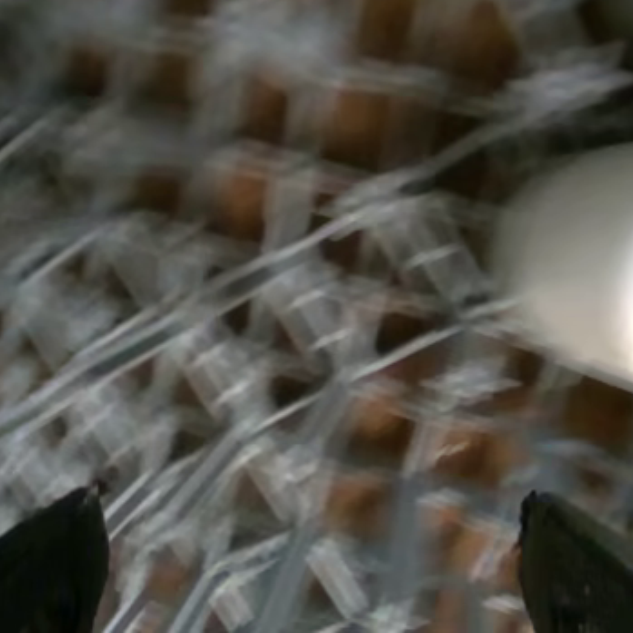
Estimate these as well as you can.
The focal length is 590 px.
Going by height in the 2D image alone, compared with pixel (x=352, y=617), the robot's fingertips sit higher.
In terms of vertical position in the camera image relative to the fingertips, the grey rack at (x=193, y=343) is further up.
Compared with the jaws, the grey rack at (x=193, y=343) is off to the left.
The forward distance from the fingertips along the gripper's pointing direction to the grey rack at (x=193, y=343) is 150 millimetres.
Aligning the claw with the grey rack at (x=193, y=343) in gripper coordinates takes 53 millimetres to the left and 49 millimetres down.
